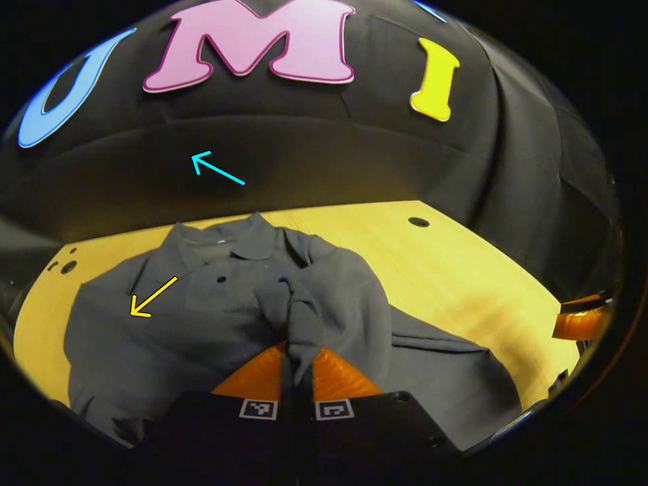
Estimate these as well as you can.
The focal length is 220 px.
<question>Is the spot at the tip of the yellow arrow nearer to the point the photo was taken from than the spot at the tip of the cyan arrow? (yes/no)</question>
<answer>Yes.</answer>
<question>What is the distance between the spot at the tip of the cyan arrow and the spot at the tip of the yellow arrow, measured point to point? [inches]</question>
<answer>Around 11.7 inches.</answer>
